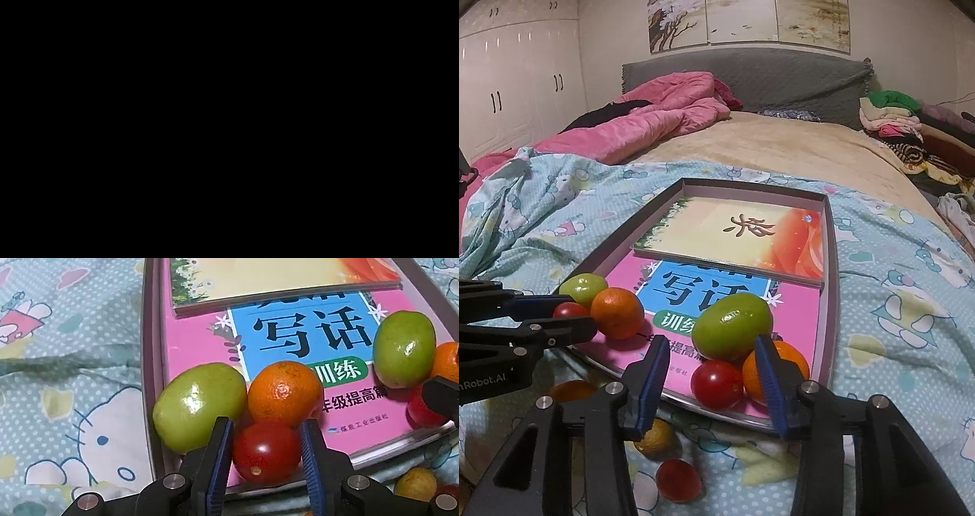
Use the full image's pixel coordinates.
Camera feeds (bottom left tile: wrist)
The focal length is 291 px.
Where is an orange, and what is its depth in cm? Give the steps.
Pixel: (285, 393)
Endpoints: (249, 388), (322, 398)
Apparent size = √((322 − 249)² + (398 − 388)²) = 74 px
Actual size ≈ 3.6 cm
Distance from the camera = focal length × actual size / apparent size = 291 × 3.6 / 74 = 14.2 cm
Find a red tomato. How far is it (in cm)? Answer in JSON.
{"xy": [264, 452], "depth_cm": 10.4}
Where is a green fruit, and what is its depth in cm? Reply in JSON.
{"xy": [198, 407], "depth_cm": 12.5}
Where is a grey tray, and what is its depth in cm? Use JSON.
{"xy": [151, 322], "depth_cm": 17.7}
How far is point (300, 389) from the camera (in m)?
0.135
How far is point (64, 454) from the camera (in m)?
0.132
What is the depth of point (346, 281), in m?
0.231
